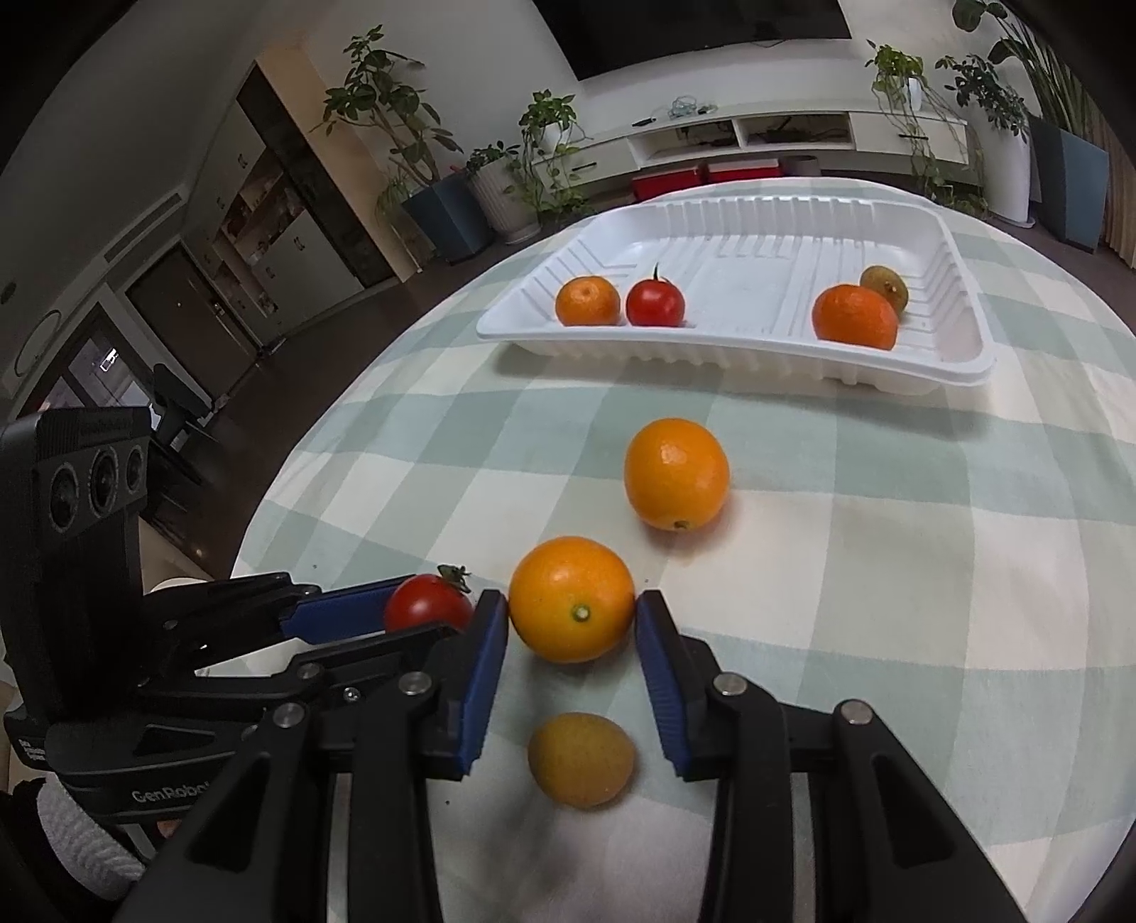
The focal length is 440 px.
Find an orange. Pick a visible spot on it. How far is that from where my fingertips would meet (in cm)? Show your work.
Where the fingertips would meet: pixel (572, 611), depth ≈ 12.9 cm
Orange: pixel (569, 591), depth ≈ 10.8 cm
Ahead = object depth - fingertip depth = 10.8 - 12.9 = -2.1 cm
Right of the fingertips ≈ -0.1 cm
Down from the fingertips ≈ -1.1 cm
Straight-line distance = √(ahead² + right² + down²) = √((-2.1)² + (-0.1)² + (-1.1)²) = 2.4 cm
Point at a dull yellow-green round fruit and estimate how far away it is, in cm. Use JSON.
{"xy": [581, 757], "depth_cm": 9.1}
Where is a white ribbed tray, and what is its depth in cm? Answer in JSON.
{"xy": [751, 264], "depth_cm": 24.3}
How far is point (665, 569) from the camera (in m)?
0.140
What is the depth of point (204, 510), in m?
1.986
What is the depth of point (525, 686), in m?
0.132
